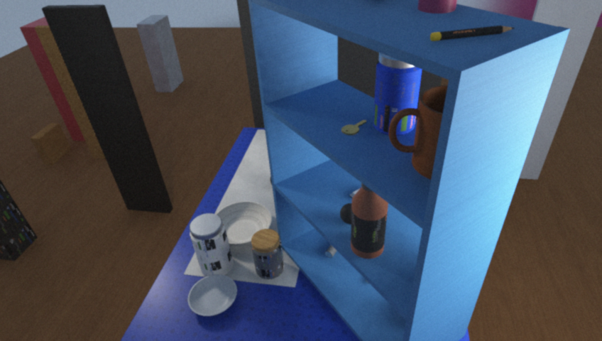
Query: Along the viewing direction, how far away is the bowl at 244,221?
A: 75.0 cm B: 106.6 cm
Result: B
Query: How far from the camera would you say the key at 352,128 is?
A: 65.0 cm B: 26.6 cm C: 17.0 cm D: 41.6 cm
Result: A
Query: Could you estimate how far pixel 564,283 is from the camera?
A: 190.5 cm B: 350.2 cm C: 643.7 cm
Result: A
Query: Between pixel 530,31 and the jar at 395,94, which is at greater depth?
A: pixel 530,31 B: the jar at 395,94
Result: B
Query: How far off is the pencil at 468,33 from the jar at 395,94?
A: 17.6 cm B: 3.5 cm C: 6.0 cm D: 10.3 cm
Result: A
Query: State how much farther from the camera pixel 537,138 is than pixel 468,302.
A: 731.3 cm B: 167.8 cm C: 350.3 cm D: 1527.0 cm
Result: B
